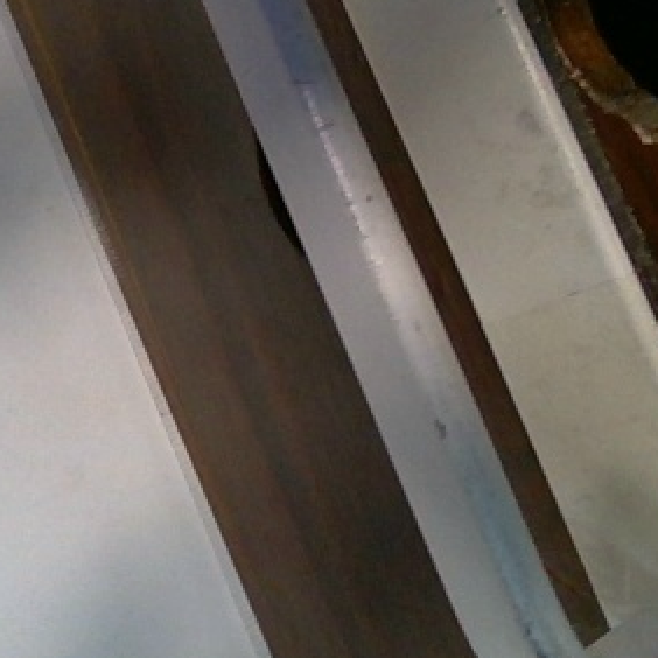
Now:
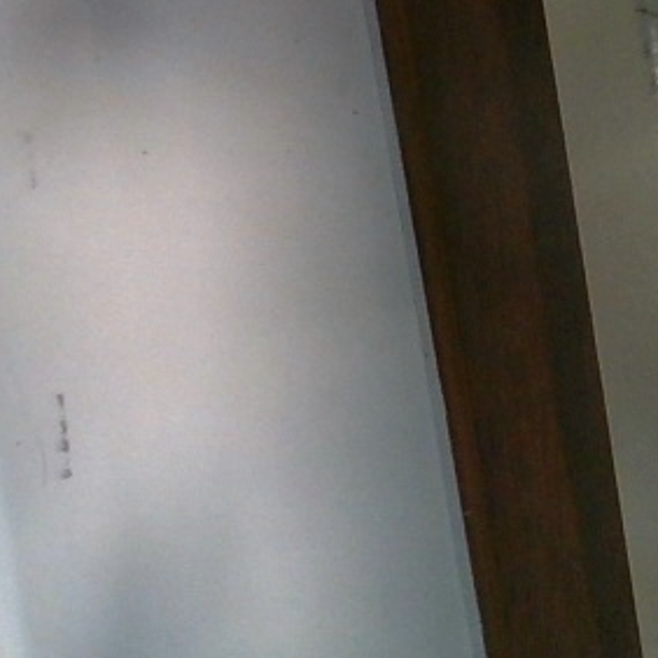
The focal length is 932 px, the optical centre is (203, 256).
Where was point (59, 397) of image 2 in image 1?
out of view
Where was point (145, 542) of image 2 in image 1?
out of view
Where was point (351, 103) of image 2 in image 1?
[44, 200]
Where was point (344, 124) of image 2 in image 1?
[41, 221]
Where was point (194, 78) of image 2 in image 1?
out of view
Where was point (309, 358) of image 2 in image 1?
[50, 441]
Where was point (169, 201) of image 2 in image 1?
out of view
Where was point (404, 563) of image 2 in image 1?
[184, 610]
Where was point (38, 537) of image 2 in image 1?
out of view
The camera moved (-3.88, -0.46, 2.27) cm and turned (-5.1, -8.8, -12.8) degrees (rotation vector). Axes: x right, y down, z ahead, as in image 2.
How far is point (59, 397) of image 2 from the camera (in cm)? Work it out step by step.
Match in image 1: out of view, so can't triangulate
Depth by eye ≈ 23.0 cm
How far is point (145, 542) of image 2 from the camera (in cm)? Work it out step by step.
Match in image 1: out of view, so can't triangulate
Depth by eye ≈ 23.3 cm
